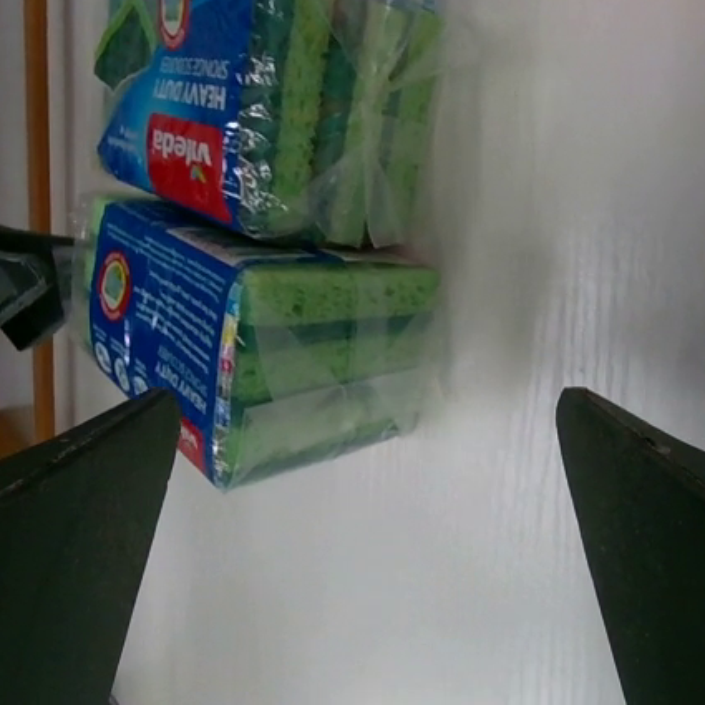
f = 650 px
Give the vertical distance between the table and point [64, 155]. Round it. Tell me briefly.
It's 0cm up.
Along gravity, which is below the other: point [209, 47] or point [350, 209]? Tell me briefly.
It's point [350, 209].
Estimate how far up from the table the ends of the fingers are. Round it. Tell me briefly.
The drop is 6cm.
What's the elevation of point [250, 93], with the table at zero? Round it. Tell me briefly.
Its height is 6cm.
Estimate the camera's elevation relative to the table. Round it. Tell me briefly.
The camera is at 16cm.
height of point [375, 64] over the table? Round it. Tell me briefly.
It's 3cm up.
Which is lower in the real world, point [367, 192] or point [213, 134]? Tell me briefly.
It's point [367, 192].
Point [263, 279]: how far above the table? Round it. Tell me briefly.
Its height is 7cm.
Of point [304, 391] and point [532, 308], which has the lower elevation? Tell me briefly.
It's point [532, 308].
